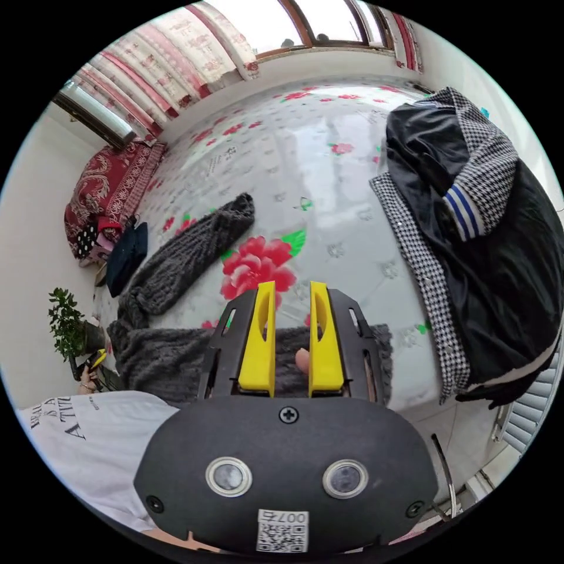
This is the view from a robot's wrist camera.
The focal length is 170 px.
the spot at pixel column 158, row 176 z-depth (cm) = 100
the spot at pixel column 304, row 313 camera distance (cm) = 37
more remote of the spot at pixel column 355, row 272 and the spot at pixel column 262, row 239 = spot at pixel column 262, row 239
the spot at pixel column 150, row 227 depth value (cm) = 76
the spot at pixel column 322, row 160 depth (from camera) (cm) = 46
